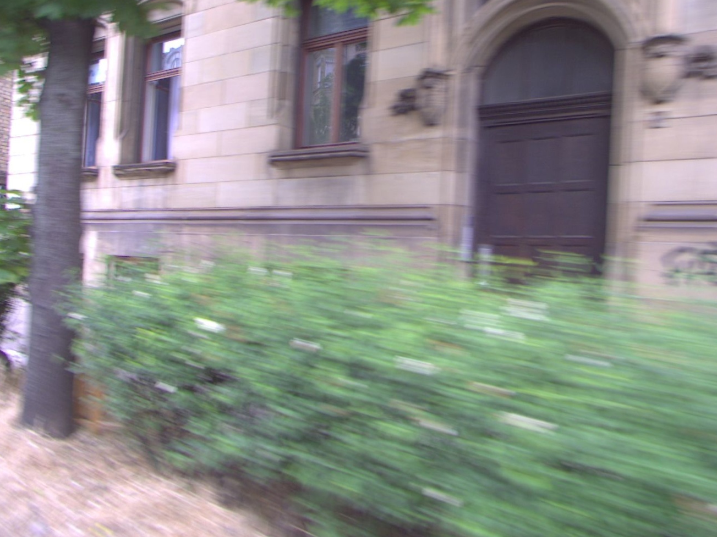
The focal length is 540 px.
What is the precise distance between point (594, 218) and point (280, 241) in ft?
10.5

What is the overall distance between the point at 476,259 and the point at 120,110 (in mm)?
5664

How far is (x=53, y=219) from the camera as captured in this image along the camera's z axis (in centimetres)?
307

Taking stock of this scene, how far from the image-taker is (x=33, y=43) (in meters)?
3.44

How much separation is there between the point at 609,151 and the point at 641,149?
0.46 meters

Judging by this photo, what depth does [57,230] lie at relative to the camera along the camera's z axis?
3080 mm

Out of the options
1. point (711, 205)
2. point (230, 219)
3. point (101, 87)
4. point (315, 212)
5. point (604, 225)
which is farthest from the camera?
point (101, 87)

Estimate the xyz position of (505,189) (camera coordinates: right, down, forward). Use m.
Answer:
(1.40, -0.73, 5.12)

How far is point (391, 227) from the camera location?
5246 mm

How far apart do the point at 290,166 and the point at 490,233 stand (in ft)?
7.58

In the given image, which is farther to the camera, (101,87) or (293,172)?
(101,87)

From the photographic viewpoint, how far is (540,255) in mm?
4940

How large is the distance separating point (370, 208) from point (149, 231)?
335 cm

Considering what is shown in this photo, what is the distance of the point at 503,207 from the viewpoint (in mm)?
5142

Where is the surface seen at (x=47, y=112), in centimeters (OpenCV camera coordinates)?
(-172, -83, 306)

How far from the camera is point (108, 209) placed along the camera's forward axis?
793cm

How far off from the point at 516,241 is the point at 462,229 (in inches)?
20.4

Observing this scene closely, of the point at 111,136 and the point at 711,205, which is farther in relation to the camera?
the point at 111,136

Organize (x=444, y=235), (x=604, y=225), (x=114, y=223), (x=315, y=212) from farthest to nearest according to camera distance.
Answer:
1. (x=114, y=223)
2. (x=315, y=212)
3. (x=444, y=235)
4. (x=604, y=225)

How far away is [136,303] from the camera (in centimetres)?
260

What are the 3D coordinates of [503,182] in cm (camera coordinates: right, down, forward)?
(138, -79, 513)

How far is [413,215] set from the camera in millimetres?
5197
